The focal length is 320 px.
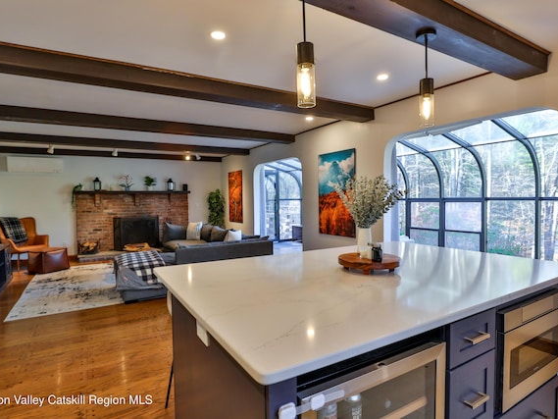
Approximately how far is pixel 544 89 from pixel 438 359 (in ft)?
9.08

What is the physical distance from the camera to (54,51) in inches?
100

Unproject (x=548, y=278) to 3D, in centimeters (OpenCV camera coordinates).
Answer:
(134, 34, 159)

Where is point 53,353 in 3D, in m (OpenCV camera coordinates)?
(-2.02, 1.29, 2.92)

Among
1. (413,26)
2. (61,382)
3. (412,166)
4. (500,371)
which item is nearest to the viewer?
(500,371)

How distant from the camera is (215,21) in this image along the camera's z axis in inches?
85.2

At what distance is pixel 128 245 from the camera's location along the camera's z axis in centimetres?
763

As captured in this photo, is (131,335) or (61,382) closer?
(61,382)

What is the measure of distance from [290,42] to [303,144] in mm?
3417

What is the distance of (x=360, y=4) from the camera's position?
1.66 metres

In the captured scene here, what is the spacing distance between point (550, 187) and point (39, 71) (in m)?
6.66

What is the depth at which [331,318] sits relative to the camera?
3.72ft

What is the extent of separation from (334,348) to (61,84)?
378 cm

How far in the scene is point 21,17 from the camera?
208cm

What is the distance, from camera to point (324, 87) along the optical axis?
140 inches

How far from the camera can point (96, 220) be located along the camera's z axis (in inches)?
306

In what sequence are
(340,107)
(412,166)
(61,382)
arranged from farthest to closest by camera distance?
1. (412,166)
2. (340,107)
3. (61,382)

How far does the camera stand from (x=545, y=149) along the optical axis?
5.03 m

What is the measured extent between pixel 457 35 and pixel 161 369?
128 inches

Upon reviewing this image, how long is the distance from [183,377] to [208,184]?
304 inches

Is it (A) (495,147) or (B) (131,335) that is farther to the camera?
(A) (495,147)

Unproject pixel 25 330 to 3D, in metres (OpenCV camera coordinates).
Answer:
(-2.65, 1.26, 3.42)

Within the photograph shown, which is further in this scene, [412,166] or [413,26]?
[412,166]
